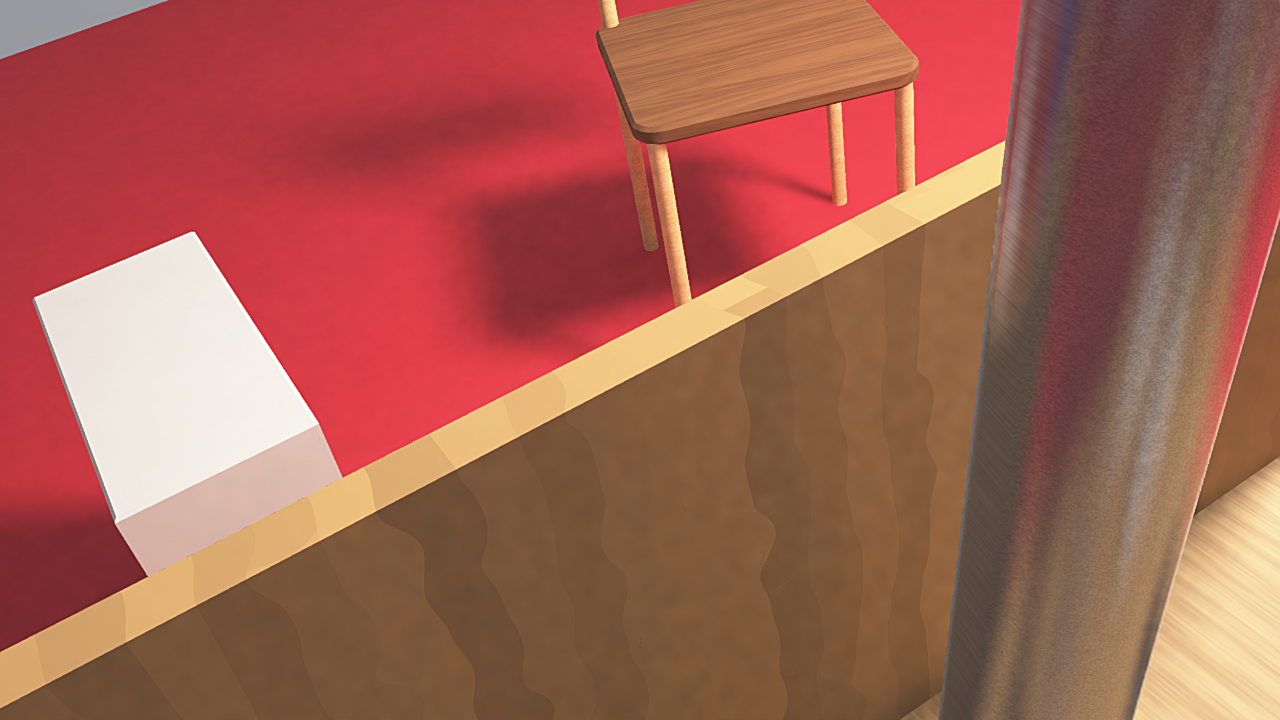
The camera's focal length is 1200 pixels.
Operator: Estimate depth: the point at 151,149.
Robot: 3042 mm
Operator: the point at 1094,355 further from lens than the point at 945,583
Write 1 for yes and 0 for no.
Robot: 0
Operator: Tell me the distance between the camera and the point at 1058,32.
Robot: 194 mm
Operator: depth of the point at 1107,455
Robot: 235 mm
